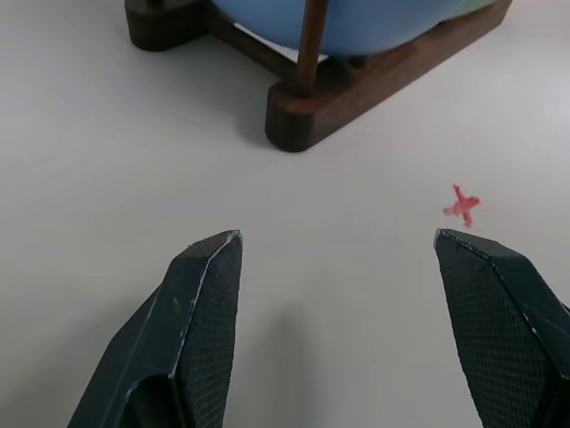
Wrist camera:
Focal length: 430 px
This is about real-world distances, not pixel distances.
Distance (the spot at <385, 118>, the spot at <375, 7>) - 2.3 in
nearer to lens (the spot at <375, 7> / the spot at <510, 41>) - the spot at <375, 7>
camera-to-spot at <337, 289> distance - 4.9 in
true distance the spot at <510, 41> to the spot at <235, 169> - 7.7 in
